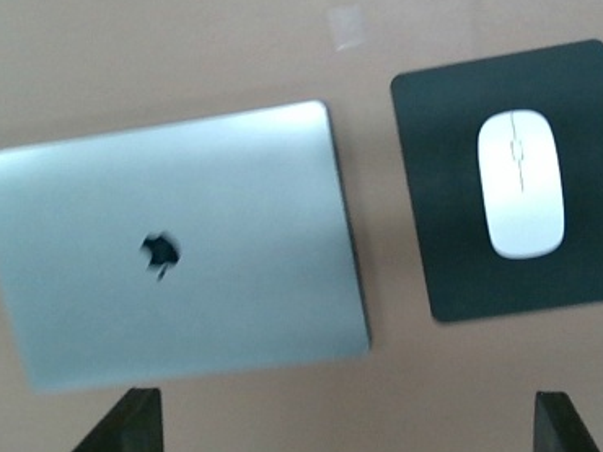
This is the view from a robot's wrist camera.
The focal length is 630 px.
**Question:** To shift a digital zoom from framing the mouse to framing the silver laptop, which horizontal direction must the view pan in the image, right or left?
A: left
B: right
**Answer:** A

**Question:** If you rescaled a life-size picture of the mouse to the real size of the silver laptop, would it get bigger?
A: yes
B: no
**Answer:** A

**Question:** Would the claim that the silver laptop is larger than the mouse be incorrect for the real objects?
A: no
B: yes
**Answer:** A

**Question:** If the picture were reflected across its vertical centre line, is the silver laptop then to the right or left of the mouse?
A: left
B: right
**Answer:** B

